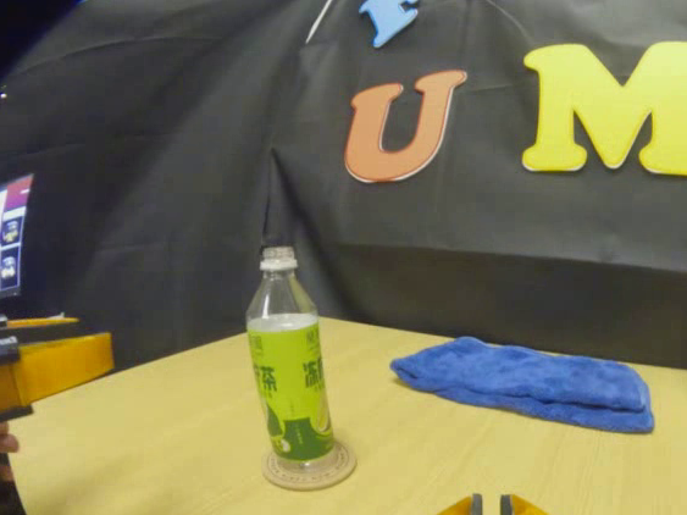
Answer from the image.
Distance from camera: which is greater, the point at column 542, row 110 or the point at column 327, row 281?
A: the point at column 327, row 281 B: the point at column 542, row 110

A

Give me the range from the camera to the point at column 397, row 222.
A: 814 mm B: 1690 mm

A

What's the range from the camera to the point at column 230, row 469?
A: 78 mm B: 322 mm C: 159 mm

B

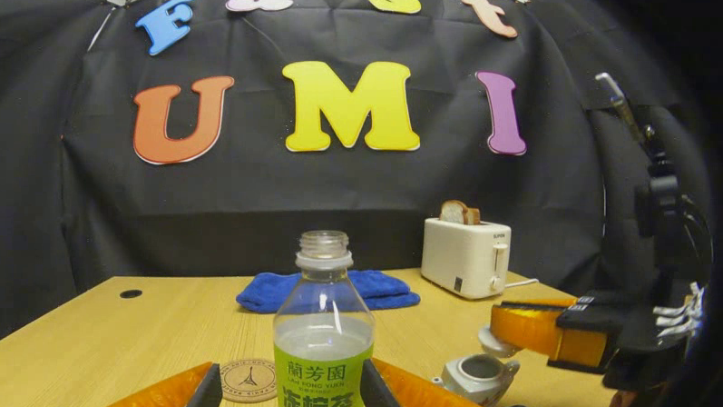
Distance from camera: which is greater, the point at column 297, row 232 or the point at column 296, row 393?
A: the point at column 296, row 393 B: the point at column 297, row 232

B

Give me the range from the camera to the point at column 287, row 243.
A: 5808 mm B: 2785 mm C: 641 mm D: 1336 mm

C

What's the range from the camera to the point at column 508, row 134?
A: 786 mm B: 1298 mm

A

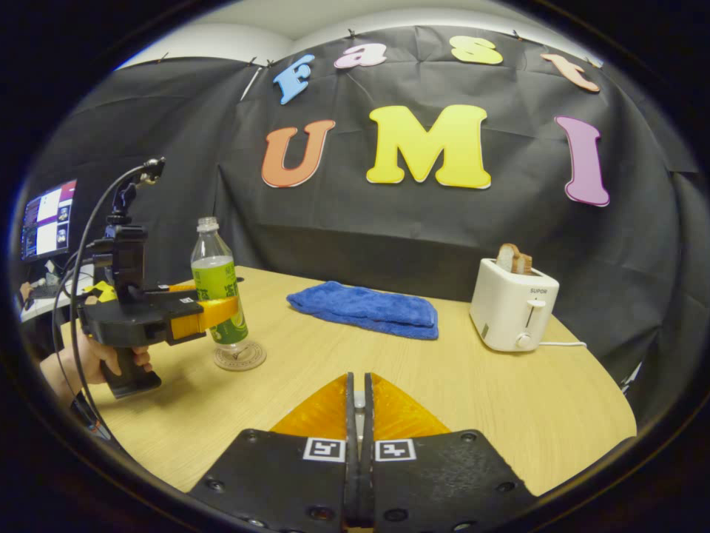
Distance from camera: which is greater, the point at column 558, row 314 or the point at column 254, row 187?
A: the point at column 254, row 187 B: the point at column 558, row 314

A

Give me the range from the camera to the point at column 228, row 366.
A: 492 mm B: 295 mm C: 177 mm

B

What's the range from the camera to the point at column 234, row 312?
A: 162 mm B: 51 mm C: 91 mm D: 287 mm

D

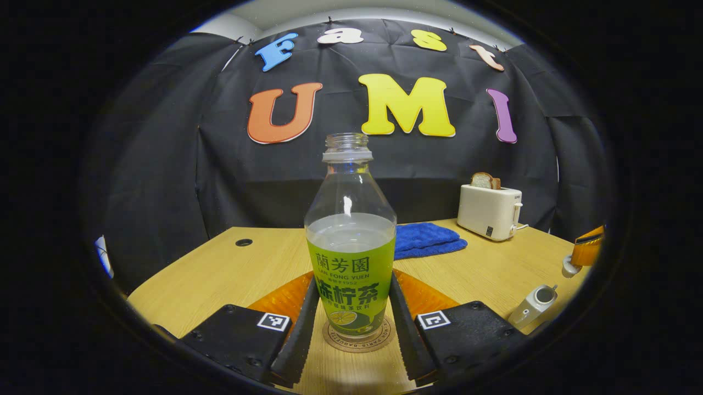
Distance from camera: which is greater, the point at column 268, row 191 or the point at column 405, row 252?
A: the point at column 405, row 252 B: the point at column 268, row 191

B

Give me the range from the camera to the point at column 432, row 276.
A: 253 mm B: 165 mm

A

What's the range from the camera to the point at column 316, row 165?
A: 856 mm B: 529 mm C: 328 mm

B

